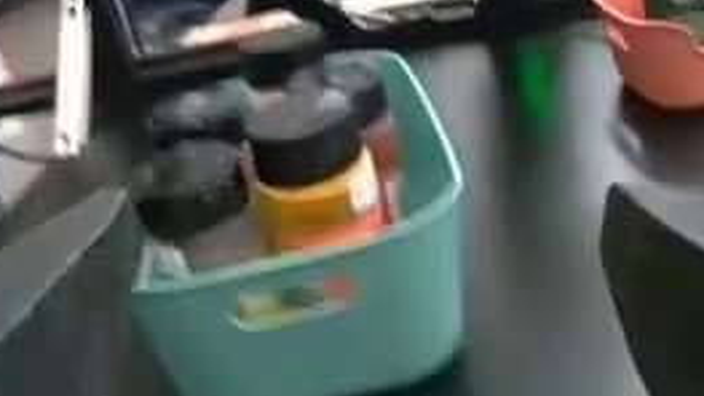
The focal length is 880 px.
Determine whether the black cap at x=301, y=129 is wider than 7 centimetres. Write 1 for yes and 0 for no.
0

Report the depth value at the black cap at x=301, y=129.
Estimated at 34.7 centimetres.

